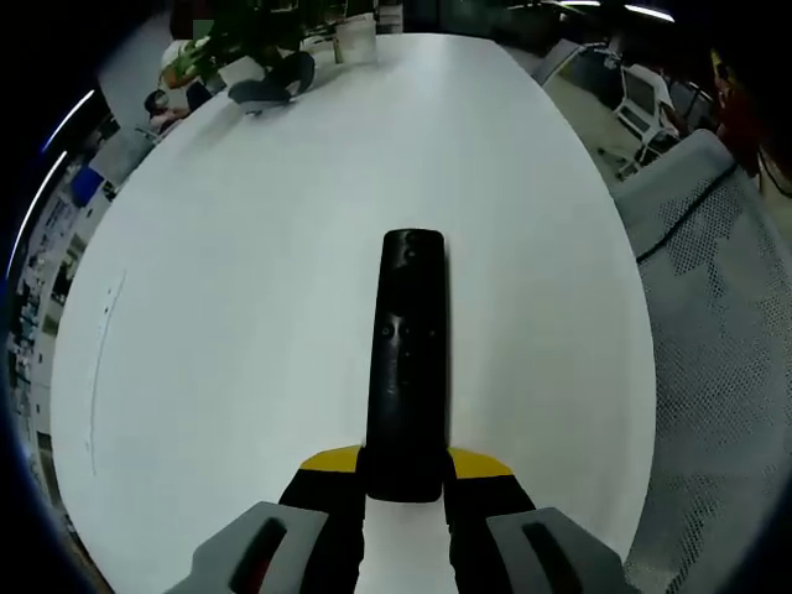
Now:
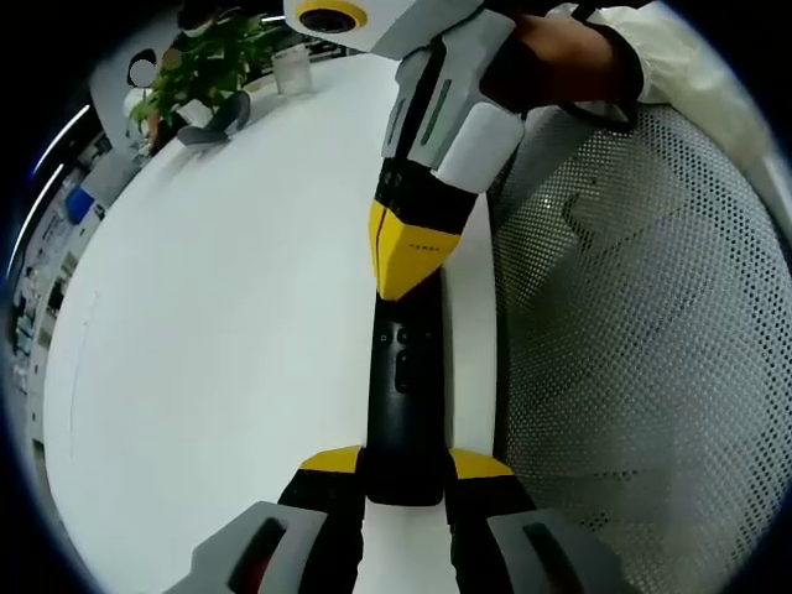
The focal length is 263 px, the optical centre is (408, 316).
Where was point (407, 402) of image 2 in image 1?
moved
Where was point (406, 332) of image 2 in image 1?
moved
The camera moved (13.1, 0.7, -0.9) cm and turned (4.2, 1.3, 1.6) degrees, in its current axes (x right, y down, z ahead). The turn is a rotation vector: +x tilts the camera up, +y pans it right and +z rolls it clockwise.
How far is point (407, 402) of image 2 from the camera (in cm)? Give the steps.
Match in image 1: it moved, so can't triangulate
Depth ≈ 12.4 cm
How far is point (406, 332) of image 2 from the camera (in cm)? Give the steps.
Match in image 1: it moved, so can't triangulate
Depth ≈ 13.8 cm
